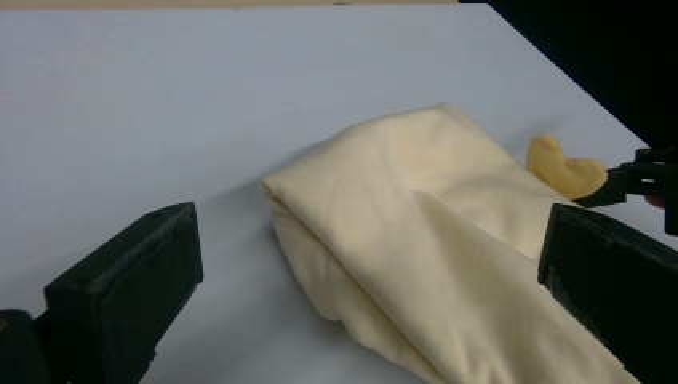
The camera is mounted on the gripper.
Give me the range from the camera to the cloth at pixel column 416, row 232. In camera coordinates, the cloth at pixel column 416, row 232 has a depth of 16.9 cm.
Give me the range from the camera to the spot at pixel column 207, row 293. In camera coordinates, the spot at pixel column 207, row 293 has a depth of 14.8 cm.
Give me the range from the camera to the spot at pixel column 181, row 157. In camera coordinates, the spot at pixel column 181, row 157 has a depth of 17.9 cm.
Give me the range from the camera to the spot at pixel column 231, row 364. In camera coordinates, the spot at pixel column 231, row 364 has a depth of 13.7 cm.
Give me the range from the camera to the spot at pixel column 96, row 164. In camera coordinates, the spot at pixel column 96, row 164 has a depth of 16.2 cm.
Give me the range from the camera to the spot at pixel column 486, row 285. In camera coordinates, the spot at pixel column 486, row 285 has a depth of 14.5 cm.
